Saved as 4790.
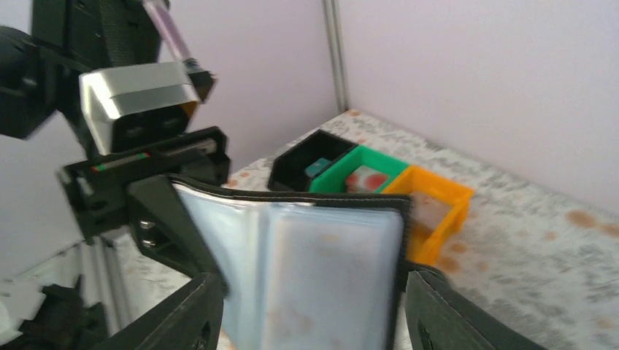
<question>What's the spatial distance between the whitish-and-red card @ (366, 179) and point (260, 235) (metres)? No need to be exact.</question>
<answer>0.50 metres</answer>
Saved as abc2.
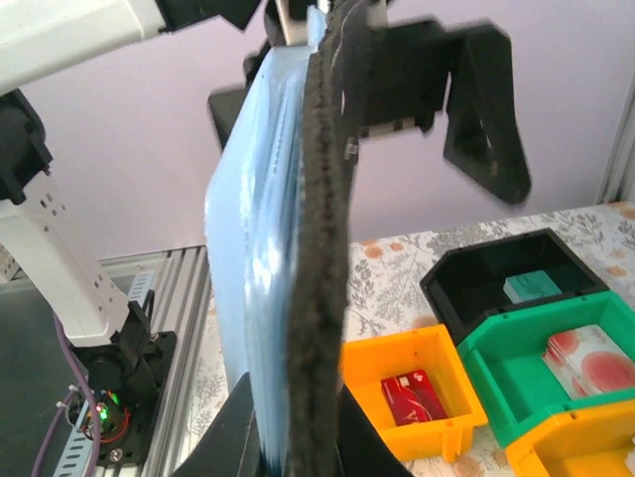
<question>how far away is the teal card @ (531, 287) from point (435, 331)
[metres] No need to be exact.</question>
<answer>0.19 metres</answer>
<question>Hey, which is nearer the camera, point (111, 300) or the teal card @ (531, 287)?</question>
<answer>point (111, 300)</answer>
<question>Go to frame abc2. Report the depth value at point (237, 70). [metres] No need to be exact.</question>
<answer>0.61 metres</answer>
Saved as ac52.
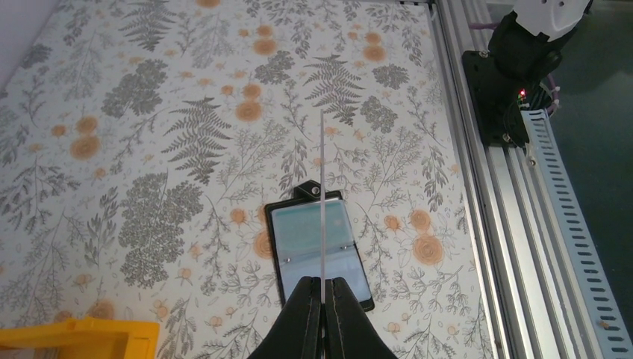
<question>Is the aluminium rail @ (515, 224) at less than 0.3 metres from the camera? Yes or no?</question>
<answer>no</answer>
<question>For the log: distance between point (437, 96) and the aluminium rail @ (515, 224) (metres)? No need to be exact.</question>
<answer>0.24 metres</answer>
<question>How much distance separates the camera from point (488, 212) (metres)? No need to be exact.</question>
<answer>0.45 metres</answer>
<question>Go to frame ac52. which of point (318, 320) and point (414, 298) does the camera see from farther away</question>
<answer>point (414, 298)</answer>
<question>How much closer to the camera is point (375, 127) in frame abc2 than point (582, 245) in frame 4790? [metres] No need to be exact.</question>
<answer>0.24 metres</answer>
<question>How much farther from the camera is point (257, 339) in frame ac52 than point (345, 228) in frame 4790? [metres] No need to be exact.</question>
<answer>0.22 metres</answer>
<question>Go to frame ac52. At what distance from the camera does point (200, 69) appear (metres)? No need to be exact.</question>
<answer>0.54 metres</answer>
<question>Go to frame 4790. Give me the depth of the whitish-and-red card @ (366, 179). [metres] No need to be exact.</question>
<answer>0.63 metres</answer>
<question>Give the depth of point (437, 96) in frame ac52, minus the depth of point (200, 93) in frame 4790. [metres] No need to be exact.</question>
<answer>0.38 metres</answer>
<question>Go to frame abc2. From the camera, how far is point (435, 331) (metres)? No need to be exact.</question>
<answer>0.49 metres</answer>
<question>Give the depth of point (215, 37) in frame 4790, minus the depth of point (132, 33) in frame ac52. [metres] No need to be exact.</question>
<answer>0.09 metres</answer>
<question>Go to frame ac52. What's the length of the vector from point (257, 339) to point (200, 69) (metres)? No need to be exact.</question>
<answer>0.43 metres</answer>
